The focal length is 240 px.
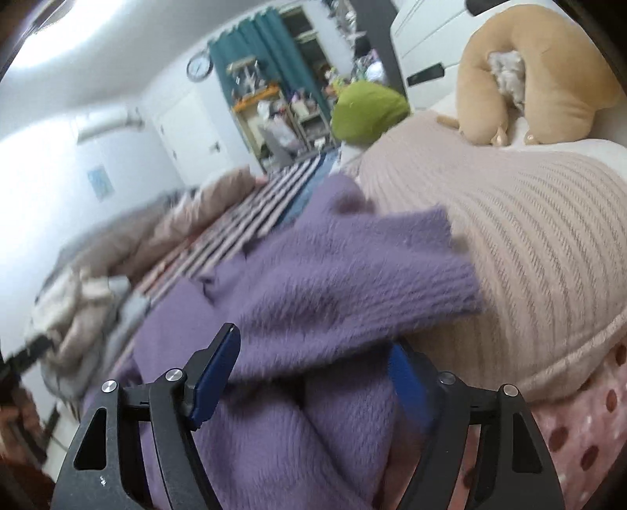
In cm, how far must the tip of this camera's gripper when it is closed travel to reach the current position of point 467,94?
48.7

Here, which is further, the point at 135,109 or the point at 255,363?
the point at 135,109

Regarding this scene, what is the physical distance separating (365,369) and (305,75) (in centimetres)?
308.5

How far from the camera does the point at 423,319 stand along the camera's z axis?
0.305 ft

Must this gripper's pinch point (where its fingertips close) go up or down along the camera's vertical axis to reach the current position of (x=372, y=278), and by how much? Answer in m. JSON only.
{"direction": "up", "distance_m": 0.031}

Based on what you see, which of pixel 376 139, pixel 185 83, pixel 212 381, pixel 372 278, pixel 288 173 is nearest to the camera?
pixel 212 381

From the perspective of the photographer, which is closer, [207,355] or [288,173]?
[207,355]

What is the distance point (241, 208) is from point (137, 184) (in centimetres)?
273.9

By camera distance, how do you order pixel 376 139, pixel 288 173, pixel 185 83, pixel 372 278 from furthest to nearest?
1. pixel 185 83
2. pixel 288 173
3. pixel 376 139
4. pixel 372 278

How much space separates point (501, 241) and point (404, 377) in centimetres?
9.9

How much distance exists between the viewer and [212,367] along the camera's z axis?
7.6cm

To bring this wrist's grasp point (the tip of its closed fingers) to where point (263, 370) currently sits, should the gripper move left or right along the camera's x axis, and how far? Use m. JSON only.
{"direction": "left", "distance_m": 0.024}

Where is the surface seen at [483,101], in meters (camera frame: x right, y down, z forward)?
(0.300, -0.280, 0.255)

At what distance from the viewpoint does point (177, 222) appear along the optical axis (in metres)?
0.868

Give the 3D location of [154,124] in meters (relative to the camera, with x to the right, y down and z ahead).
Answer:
(-2.472, -2.277, 2.806)

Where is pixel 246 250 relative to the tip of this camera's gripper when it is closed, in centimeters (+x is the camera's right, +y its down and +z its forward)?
(-13.3, -7.0, 37.4)

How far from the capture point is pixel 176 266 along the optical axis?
690mm

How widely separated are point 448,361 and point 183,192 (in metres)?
1.217

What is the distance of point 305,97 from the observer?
232.3 cm

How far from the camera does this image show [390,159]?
1.385 feet

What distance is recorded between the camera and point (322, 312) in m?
0.112

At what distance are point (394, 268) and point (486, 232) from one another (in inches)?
3.00

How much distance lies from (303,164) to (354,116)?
61.6 cm

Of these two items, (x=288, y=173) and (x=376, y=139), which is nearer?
(x=376, y=139)

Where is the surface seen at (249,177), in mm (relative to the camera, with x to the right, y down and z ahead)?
(-274, -410, 1052)

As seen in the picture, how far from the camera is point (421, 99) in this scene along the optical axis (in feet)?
2.809

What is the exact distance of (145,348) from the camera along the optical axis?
258mm
